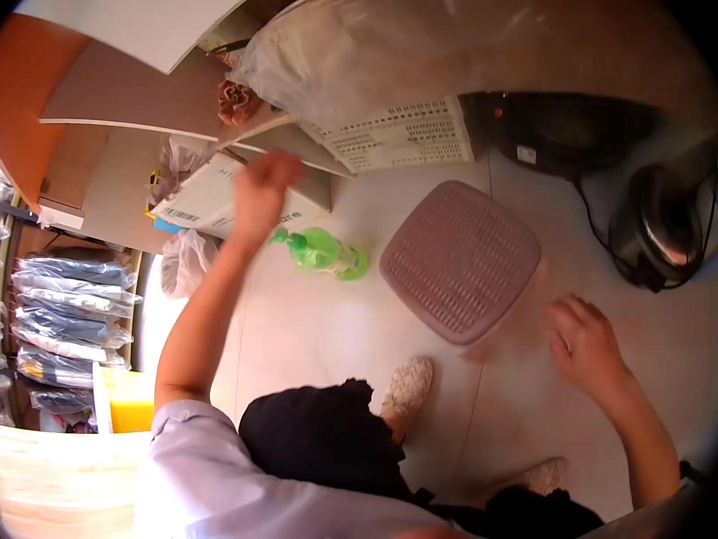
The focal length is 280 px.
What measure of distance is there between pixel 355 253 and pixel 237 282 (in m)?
0.409

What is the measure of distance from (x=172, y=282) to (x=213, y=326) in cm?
78.7

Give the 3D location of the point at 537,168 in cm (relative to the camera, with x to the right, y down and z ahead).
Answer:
(43.4, -24.3, 52.8)

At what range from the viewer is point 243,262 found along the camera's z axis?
287 mm

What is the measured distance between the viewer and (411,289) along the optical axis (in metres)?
0.414

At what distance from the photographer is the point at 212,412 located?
0.747ft

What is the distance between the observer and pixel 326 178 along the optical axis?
870 mm

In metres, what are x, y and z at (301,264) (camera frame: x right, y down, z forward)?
(-0.132, -0.011, 0.623)

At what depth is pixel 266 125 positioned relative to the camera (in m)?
0.332

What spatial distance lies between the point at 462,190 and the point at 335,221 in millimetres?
496

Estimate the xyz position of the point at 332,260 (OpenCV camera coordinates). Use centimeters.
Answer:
(-6.2, -2.1, 63.7)

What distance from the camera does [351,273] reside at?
0.694 metres

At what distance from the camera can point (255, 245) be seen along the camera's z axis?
0.286 m

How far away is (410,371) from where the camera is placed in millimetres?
576

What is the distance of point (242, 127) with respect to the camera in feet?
1.124
